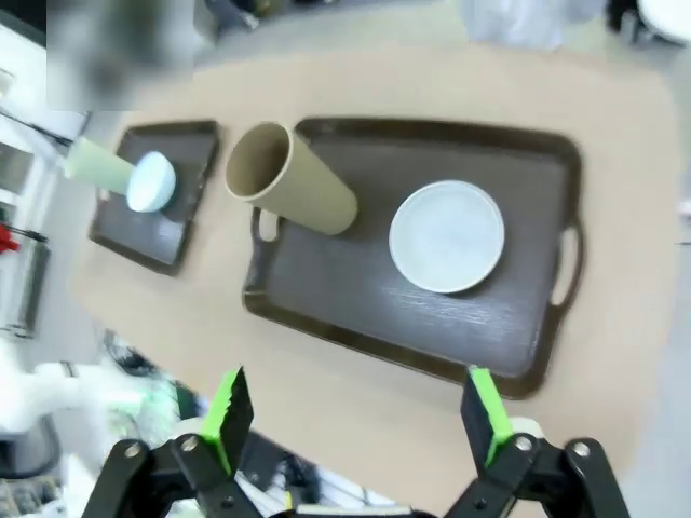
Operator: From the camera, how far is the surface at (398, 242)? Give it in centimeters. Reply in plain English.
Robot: Depth: 43.2 centimetres.
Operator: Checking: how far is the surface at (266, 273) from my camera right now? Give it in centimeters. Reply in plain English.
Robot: It's 57.6 centimetres away.
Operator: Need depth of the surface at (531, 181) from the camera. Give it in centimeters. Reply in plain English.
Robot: About 39.5 centimetres from the camera.
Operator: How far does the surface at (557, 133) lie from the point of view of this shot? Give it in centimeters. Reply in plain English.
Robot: I'd estimate 38.2 centimetres.
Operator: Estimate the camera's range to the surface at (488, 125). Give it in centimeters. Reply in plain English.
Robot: About 42.7 centimetres.
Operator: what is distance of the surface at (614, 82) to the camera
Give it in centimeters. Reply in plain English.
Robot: That's 34.7 centimetres.
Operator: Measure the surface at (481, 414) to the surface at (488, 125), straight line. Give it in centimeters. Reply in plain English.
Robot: Around 40.2 centimetres, point to point.
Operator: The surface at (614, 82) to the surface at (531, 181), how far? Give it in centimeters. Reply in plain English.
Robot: My estimate is 17.7 centimetres.
